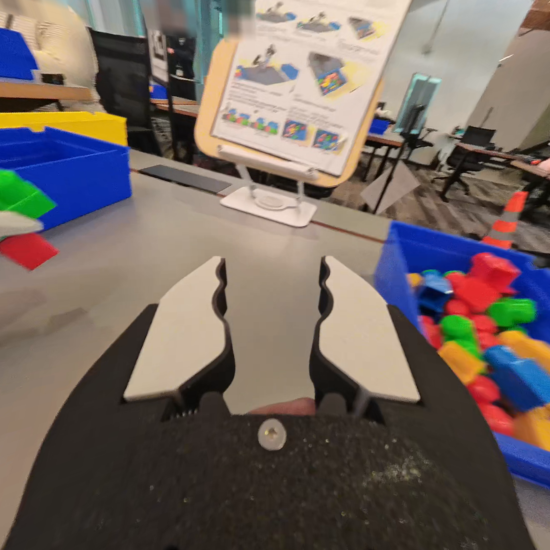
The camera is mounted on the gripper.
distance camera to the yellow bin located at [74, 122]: 0.575 meters
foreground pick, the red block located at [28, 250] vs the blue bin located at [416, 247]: the red block
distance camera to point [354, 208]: 2.806 meters
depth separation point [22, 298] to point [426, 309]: 0.068 meters
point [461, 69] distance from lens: 4.637 meters
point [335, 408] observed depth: 0.057 meters
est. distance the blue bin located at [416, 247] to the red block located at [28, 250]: 0.514 meters
